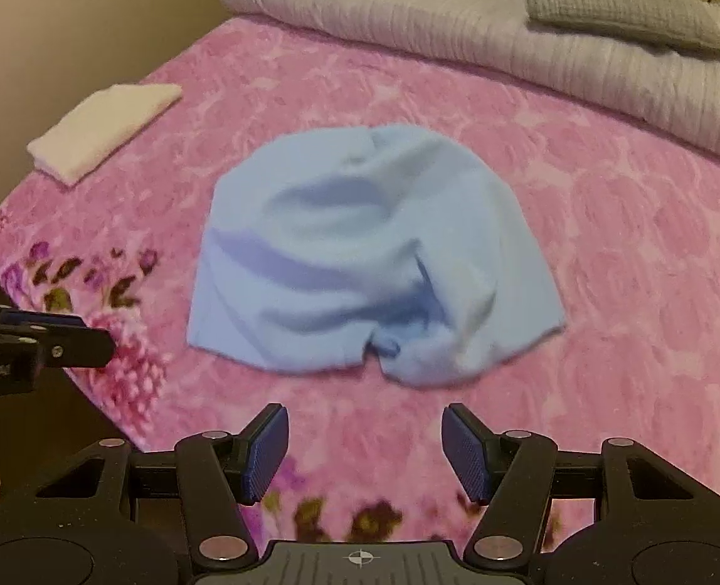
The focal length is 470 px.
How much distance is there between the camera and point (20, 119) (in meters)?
1.30

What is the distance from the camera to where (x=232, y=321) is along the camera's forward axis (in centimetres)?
55.1

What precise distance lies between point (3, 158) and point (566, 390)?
1858 mm

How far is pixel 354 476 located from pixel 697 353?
409mm

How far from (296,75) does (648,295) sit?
756 millimetres

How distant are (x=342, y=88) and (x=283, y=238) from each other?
1.471 feet

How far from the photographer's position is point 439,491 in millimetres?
412

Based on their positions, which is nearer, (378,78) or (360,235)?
(360,235)

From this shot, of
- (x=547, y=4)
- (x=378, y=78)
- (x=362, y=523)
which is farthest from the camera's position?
(x=378, y=78)

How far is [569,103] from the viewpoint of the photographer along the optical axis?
0.70m

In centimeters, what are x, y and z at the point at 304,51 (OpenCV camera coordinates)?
(-12.1, -52.6, 92.4)

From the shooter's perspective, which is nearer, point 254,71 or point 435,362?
point 435,362

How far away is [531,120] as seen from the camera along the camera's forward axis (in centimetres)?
68.8

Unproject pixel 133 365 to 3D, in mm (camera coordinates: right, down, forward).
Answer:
(-290, 92, 546)

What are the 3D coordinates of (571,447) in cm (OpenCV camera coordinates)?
(20.9, 15.3, 41.3)

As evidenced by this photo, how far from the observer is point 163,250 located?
25.58 inches

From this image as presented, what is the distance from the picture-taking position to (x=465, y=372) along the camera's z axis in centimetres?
47.5

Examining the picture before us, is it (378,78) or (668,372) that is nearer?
(668,372)

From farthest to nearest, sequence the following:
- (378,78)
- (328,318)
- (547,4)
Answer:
(378,78), (547,4), (328,318)

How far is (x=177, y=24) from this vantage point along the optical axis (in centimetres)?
162.9

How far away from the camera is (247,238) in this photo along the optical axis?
52.6 cm

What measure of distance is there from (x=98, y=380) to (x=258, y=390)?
234mm

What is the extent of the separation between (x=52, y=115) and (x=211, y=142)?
1163 millimetres
